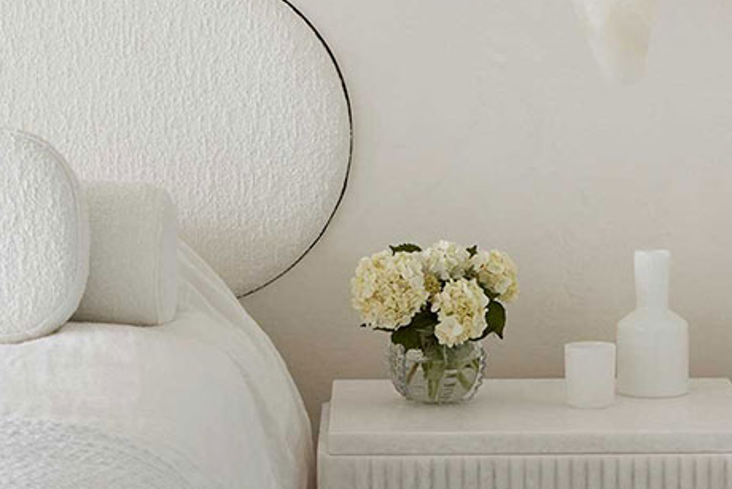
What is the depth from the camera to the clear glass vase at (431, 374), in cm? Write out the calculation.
Edge pixels: (389, 374), (485, 372)
Actual size parallel to the image plane ≈ 12.7 cm
Size in the image = sqrt((485 - 389)^2 + (374 - 372)^2) = 96 px
Focal length ≈ 1800 px
Depth = focal length * actual size / size in the image = 1800 * 12.7 / 96 = 238.1 cm
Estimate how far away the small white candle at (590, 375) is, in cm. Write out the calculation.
Edge pixels: (590, 341), (590, 409)
Actual size parallel to the image plane ≈ 9.1 cm
Size in the image = 409 - 341 = 68 px
Depth = focal length * actual size / size in the image = 1800 * 9.1 / 68 = 240.9 cm
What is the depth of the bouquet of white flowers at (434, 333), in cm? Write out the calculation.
Edge pixels: (351, 295), (517, 295)
Actual size parallel to the image plane ≈ 21.9 cm
Size in the image = 517 - 351 = 166 px
Depth = focal length * actual size / size in the image = 1800 * 21.9 / 166 = 237.5 cm
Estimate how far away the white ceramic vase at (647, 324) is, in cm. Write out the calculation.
Edge pixels: (652, 250), (652, 399)
Actual size parallel to the image plane ≈ 20.5 cm
Size in the image = 399 - 250 = 149 px
Depth = focal length * actual size / size in the image = 1800 * 20.5 / 149 = 247.7 cm
